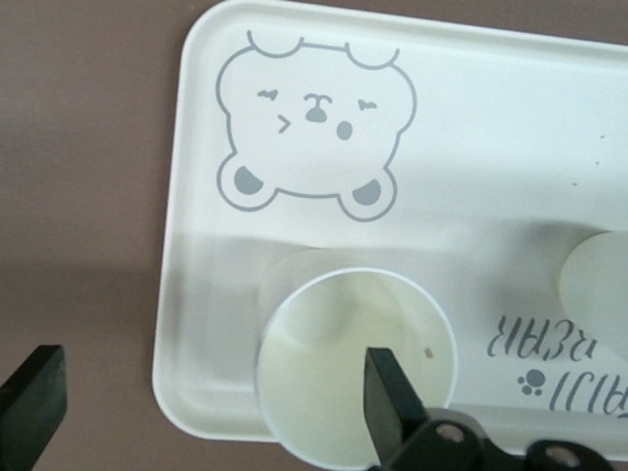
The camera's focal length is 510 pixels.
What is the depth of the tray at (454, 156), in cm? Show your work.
True size ~ 22.8 cm
Edge pixels: (168, 214), (588, 237)
Apparent size = sqrt((588 - 168)**2 + (237 - 214)**2) = 421 px
Distance = focal length * true size / apparent size = 510 * 22.8 / 421 = 27.6 cm
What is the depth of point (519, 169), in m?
0.270
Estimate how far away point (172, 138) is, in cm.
25.8
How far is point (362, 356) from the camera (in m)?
0.260
